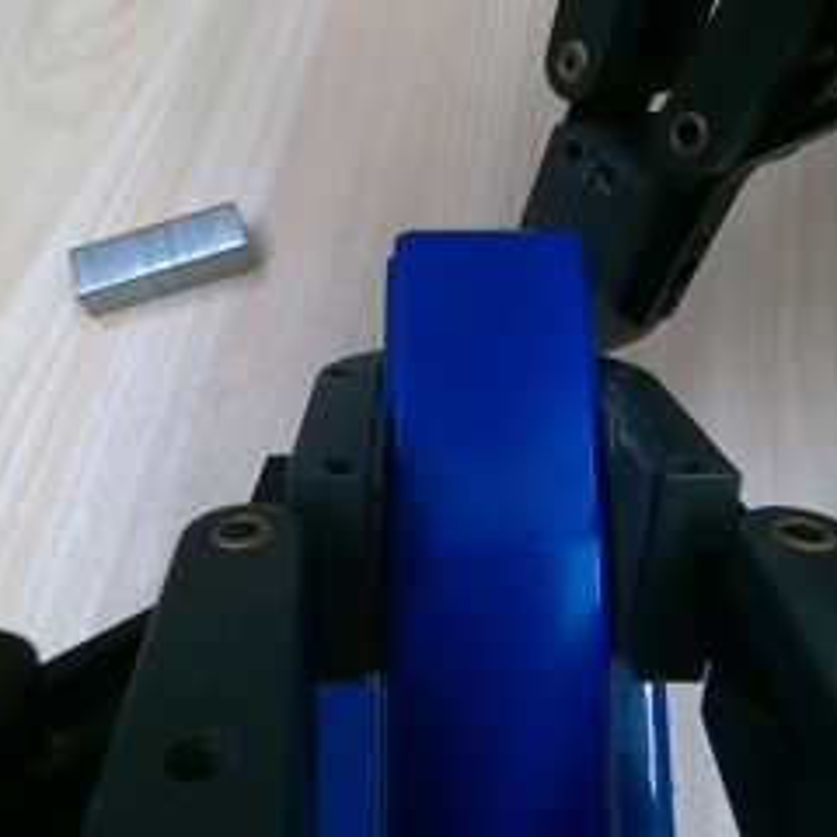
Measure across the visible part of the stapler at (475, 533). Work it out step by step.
Physical size ≈ 2.0 cm
Edge pixels: (393, 534), (602, 533)
Size in pixels = √((602 - 393)² + (534 - 533)²) = 209 px
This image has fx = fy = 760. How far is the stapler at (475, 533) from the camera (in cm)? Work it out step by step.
Distance from the camera = focal length × physical size / size in pixels = 760 × 2.0 / 209 = 7.3 cm
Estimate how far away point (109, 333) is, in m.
0.156
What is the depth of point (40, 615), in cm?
13.2
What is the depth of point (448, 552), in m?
0.072
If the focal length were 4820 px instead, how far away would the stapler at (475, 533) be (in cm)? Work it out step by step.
Distance from the camera = focal length × physical size / size in pixels = 4820 × 2.0 / 209 = 46.1 cm
